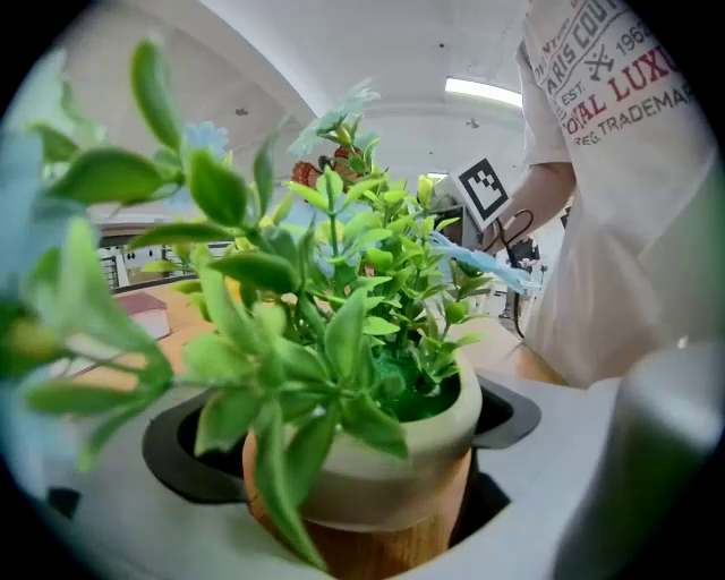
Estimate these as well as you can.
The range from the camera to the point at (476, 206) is 0.14 meters.
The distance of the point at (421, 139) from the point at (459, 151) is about 0.91 meters.
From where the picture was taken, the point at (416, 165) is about 3.81 meters away.
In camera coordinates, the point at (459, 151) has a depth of 2.91 meters.
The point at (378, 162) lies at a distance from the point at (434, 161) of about 1.42 meters.
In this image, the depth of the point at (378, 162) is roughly 3.88 meters.
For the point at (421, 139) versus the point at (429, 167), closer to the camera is the point at (421, 139).
